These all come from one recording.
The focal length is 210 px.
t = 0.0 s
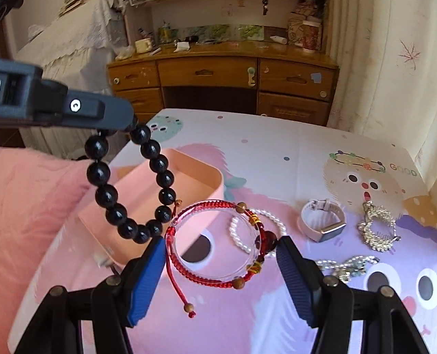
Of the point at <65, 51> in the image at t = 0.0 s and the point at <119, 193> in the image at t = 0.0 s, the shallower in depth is the point at <119, 193> in the image at t = 0.0 s.
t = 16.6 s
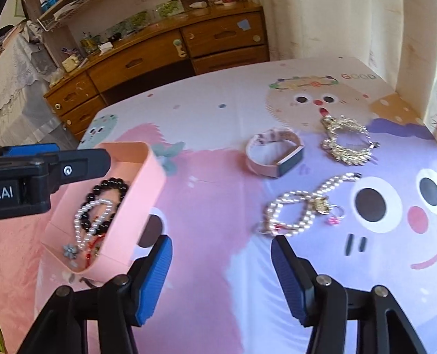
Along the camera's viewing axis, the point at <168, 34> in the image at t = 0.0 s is 119 centimeters out.
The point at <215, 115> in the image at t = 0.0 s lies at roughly 49 centimeters from the camera.
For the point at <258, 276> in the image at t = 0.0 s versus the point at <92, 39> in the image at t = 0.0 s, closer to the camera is the point at <258, 276> in the image at t = 0.0 s.
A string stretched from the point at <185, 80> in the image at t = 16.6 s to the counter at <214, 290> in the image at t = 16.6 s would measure 42 centimeters.
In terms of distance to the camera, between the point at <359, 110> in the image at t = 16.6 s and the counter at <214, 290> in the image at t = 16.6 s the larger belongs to the point at <359, 110> in the image at t = 16.6 s.
